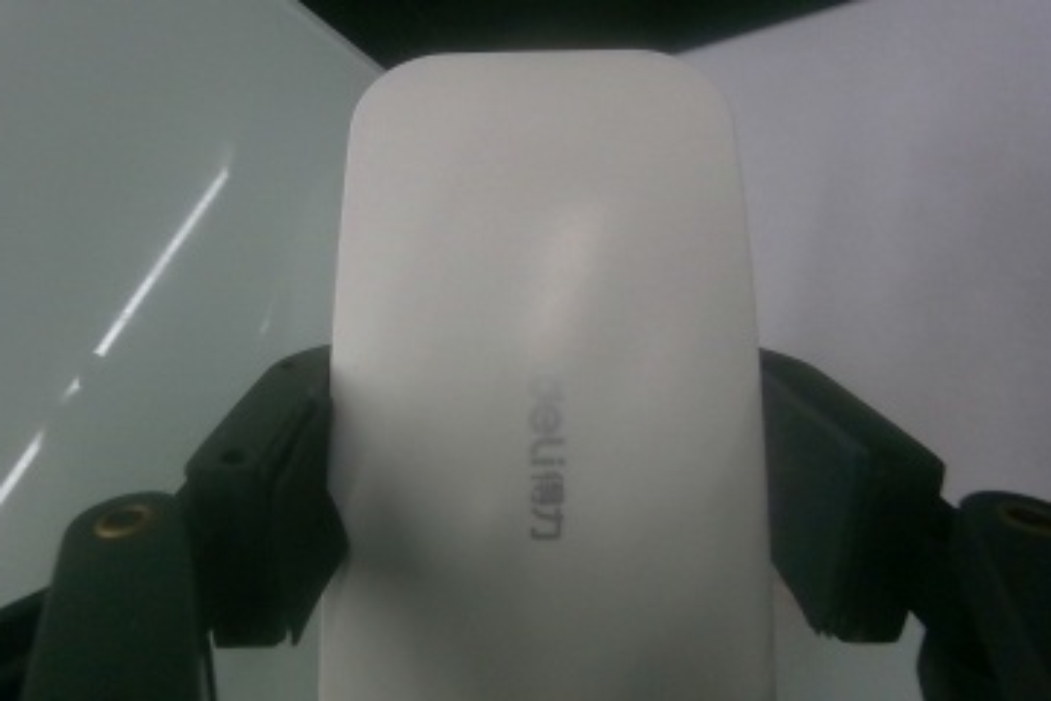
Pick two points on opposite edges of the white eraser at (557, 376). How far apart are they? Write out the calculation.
Real size ≈ 5.4 cm
Edges: (334, 376), (757, 376)
Size in the image = 757 - 334 = 423 px
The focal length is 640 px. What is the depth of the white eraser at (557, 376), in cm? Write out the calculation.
Depth = focal length × real size / size in the image = 640 × 5.4 / 423 = 8.2 cm
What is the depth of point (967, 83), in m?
0.290
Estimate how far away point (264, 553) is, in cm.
6.7
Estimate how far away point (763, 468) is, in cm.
7.9
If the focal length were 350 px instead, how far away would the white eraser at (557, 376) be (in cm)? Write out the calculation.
Depth = focal length × real size / size in the image = 350 × 5.4 / 423 = 4.5 cm
